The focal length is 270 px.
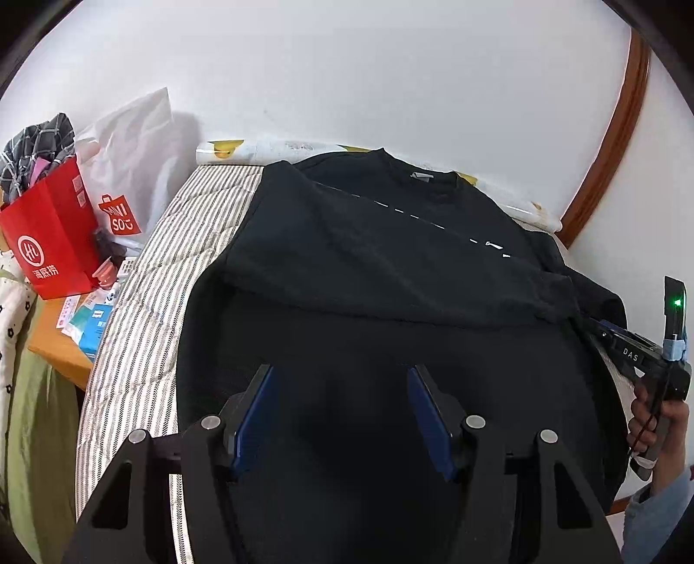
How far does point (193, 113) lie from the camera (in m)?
0.352

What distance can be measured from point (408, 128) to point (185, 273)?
0.459 metres

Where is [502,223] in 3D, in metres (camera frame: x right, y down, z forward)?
(0.320, -0.153, 0.451)

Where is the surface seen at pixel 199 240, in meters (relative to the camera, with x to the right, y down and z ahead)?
(-0.173, -0.071, 0.284)

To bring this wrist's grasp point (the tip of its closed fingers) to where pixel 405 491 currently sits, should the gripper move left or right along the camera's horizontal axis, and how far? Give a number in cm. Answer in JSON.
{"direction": "right", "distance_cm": 4.5}

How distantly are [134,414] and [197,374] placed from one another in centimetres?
7.5

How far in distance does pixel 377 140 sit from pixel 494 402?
0.475 metres

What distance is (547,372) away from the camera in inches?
8.93

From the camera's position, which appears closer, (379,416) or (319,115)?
(379,416)

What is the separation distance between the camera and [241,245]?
0.805 ft

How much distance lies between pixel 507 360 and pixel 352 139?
0.450 m

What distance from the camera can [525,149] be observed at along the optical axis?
1.460ft

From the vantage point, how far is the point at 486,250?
14.43 inches

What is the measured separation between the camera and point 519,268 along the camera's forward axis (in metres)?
0.361

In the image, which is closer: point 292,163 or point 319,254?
point 319,254

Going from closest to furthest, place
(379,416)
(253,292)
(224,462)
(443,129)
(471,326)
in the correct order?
(224,462) → (379,416) → (253,292) → (471,326) → (443,129)

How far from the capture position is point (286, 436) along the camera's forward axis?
165mm

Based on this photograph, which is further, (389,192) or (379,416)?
(389,192)

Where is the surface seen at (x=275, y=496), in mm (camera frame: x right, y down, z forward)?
(-44, 128, 135)

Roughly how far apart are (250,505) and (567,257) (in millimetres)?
763

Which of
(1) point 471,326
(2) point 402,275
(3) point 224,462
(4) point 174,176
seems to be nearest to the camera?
(3) point 224,462

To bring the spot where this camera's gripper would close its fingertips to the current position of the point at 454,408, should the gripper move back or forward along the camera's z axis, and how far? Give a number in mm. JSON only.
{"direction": "back", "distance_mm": 50}

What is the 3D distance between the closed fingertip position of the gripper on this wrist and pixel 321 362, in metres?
0.076

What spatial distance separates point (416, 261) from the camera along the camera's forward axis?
31.1 centimetres

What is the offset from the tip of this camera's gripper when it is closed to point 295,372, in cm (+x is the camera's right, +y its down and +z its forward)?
(-3.6, 2.0, 6.4)

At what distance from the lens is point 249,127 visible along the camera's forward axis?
1.313 ft

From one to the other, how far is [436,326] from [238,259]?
0.196m
